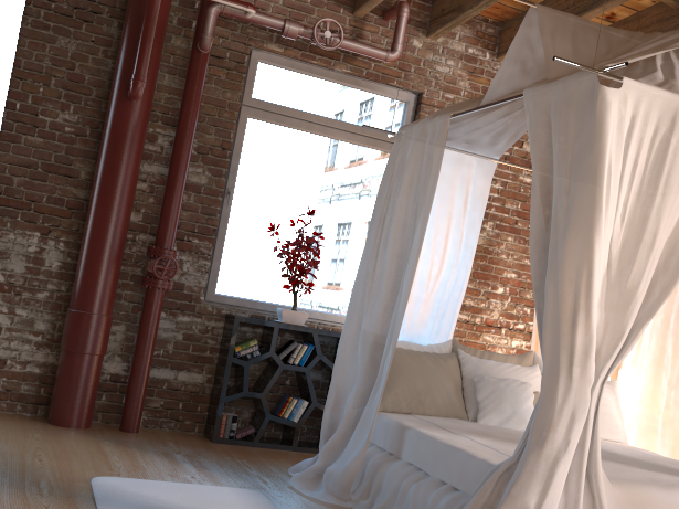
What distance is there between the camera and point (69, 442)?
18.8 feet

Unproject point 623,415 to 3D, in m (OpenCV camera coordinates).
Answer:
(1.80, 1.03, 6.00)

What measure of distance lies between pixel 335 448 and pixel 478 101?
6.79ft

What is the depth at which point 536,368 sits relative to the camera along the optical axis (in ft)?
19.6

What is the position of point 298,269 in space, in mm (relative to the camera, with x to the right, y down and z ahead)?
(-270, 107, 6697)

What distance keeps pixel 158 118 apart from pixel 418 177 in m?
2.16

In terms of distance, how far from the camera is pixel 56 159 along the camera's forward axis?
6501 mm

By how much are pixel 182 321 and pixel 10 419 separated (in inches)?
47.6

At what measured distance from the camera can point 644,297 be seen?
12.7 ft

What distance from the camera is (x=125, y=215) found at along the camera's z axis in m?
6.35

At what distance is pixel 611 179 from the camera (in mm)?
3681

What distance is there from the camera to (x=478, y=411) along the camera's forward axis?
5.59 meters

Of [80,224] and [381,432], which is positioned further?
[80,224]

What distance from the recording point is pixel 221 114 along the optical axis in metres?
6.81

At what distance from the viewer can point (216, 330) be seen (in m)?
6.81

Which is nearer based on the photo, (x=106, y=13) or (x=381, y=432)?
(x=381, y=432)

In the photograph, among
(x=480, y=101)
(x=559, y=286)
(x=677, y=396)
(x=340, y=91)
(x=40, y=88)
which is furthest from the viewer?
(x=340, y=91)

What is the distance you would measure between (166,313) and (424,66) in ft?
8.45

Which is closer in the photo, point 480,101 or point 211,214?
point 480,101

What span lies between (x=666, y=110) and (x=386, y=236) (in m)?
2.07

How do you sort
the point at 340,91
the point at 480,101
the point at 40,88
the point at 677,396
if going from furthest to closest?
the point at 340,91 > the point at 40,88 > the point at 677,396 > the point at 480,101

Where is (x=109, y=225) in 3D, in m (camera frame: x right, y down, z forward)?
(-1.41, -0.17, 6.29)

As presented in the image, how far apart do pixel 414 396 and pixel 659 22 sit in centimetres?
308
